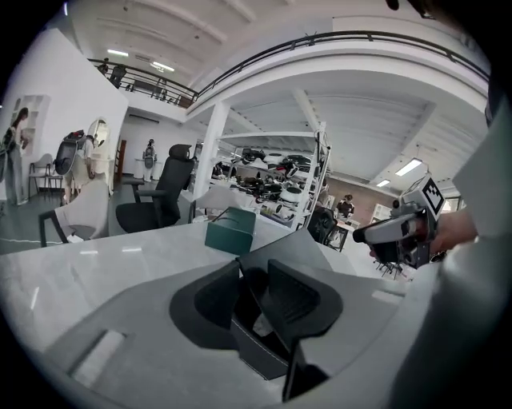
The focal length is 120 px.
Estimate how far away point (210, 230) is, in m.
0.35
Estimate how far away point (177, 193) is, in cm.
102.1
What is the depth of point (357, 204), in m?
4.53
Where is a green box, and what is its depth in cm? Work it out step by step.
Pixel: (230, 233)
Edges: (208, 224), (252, 235)
Size in pixels = √((252 − 208)² + (235 − 224)²) = 45 px
True size ≈ 13.7 cm
Depth = focal length × true size / size in pixels = 120 × 13.7 / 45 = 36.5 cm
